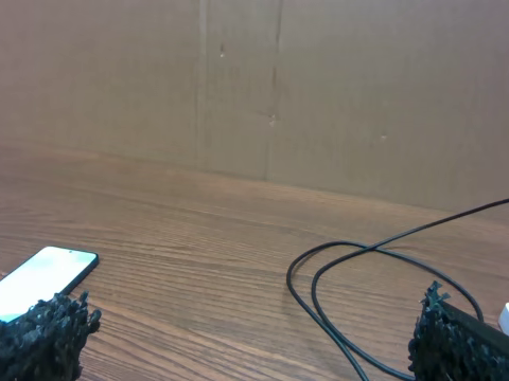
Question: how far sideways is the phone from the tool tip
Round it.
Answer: left: 0.22 metres

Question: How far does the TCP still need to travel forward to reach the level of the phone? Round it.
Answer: approx. 0.23 metres

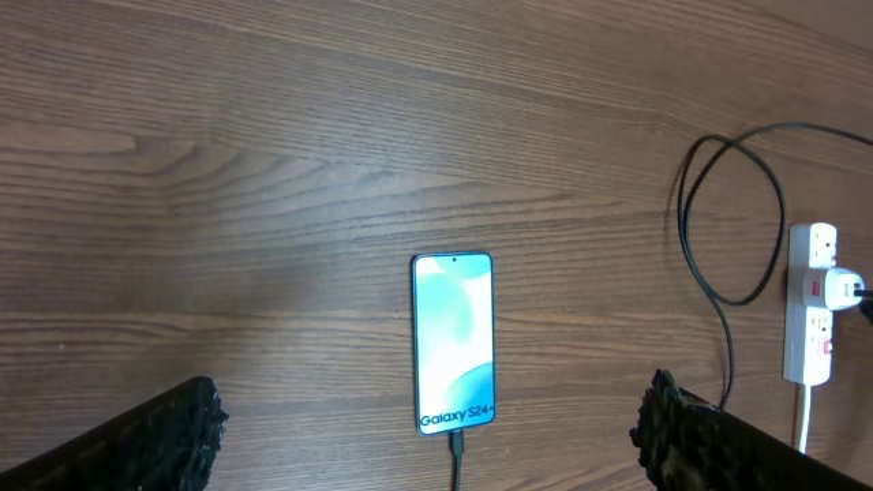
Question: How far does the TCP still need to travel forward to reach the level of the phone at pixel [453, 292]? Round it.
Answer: approx. 0.26 metres

